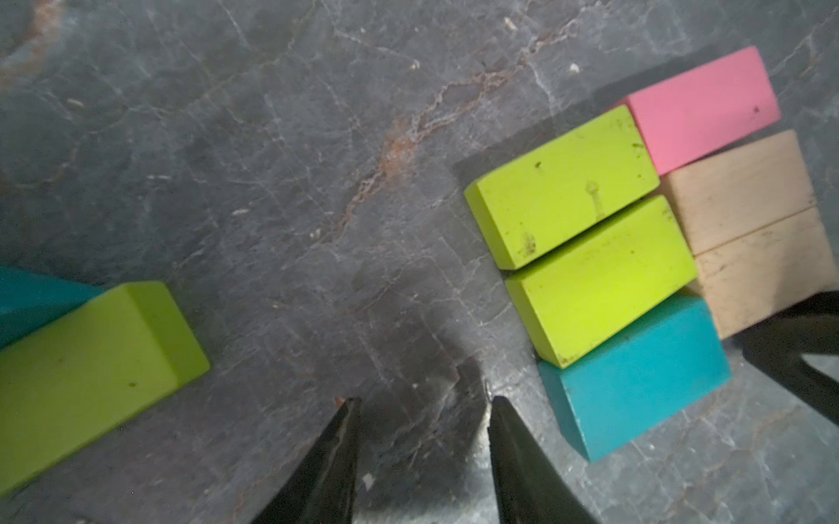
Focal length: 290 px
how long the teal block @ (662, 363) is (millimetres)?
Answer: That's around 62 mm.
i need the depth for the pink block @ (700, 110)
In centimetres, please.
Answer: It's about 10.6 cm away.
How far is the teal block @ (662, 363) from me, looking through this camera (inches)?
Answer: About 3.9 in.
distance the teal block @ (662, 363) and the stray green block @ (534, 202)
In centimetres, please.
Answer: Just about 6.7 cm.
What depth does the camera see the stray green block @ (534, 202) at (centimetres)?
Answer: 9.4 cm from the camera.
